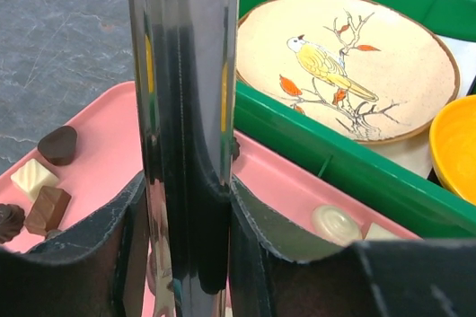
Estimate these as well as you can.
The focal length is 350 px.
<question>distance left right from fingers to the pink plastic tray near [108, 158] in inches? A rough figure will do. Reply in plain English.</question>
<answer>3 inches to the left to line up with the pink plastic tray.</answer>
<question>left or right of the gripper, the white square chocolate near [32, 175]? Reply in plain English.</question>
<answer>Left!</answer>
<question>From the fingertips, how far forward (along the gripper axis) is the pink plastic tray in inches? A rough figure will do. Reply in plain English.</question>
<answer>Looks like 4 inches.</answer>
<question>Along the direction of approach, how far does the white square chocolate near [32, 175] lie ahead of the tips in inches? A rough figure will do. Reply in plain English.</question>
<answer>It's 3 inches.</answer>
